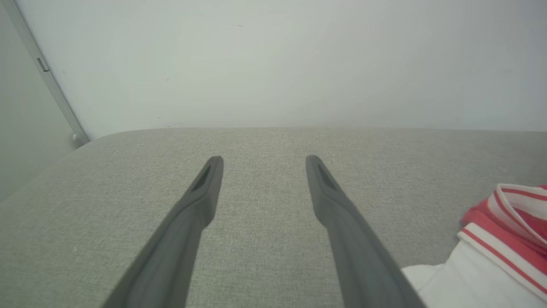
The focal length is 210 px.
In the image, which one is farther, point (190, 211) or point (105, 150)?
point (105, 150)

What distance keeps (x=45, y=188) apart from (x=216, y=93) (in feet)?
1.283

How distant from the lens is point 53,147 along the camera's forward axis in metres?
0.572

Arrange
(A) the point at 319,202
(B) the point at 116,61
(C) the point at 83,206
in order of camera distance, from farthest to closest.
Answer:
(B) the point at 116,61
(C) the point at 83,206
(A) the point at 319,202

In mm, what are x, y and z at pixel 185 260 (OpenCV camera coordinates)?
(-28, 37, 66)

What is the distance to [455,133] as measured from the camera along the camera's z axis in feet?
1.126

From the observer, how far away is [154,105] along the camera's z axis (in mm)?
594

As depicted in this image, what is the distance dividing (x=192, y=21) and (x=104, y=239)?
0.468m

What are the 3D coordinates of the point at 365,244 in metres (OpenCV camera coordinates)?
(0.027, 0.029, 0.060)

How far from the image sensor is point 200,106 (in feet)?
1.922

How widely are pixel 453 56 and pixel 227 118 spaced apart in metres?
0.585

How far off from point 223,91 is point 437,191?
496 millimetres

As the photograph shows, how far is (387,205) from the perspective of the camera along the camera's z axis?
212 mm

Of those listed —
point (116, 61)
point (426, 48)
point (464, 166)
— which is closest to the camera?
point (464, 166)

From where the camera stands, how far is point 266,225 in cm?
20.0

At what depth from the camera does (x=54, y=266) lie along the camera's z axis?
0.171 meters

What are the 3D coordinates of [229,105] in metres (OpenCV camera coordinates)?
(-0.121, -0.115, 0.577)

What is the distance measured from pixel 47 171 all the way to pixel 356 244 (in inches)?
17.71

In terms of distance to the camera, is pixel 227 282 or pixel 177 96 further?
pixel 177 96

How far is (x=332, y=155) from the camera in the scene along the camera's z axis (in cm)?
29.5

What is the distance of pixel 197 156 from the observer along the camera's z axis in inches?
12.02

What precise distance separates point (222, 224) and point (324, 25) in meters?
0.459

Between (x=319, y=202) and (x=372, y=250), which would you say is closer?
(x=372, y=250)
